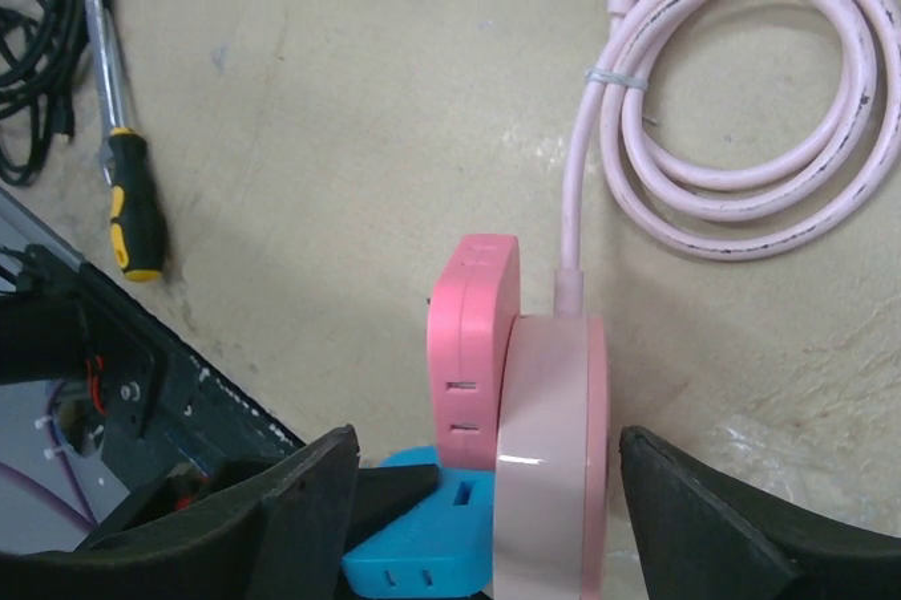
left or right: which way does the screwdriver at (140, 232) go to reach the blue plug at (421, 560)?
right

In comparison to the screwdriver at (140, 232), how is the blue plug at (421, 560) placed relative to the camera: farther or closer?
closer

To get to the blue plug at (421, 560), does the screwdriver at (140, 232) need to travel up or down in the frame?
down

